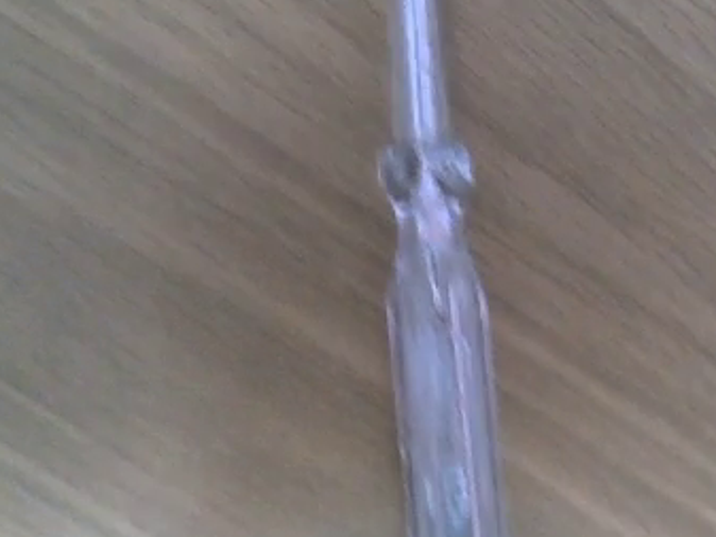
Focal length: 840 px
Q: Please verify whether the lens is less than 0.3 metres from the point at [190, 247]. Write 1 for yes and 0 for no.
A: 1
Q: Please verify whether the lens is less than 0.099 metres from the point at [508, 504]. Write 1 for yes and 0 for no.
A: 0
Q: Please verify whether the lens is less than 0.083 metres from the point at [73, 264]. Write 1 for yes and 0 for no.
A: 0
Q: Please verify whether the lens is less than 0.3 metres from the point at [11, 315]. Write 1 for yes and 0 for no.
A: 1
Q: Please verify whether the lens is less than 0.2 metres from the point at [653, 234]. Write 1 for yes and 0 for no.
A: 1
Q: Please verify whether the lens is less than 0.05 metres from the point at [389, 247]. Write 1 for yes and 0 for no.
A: 0
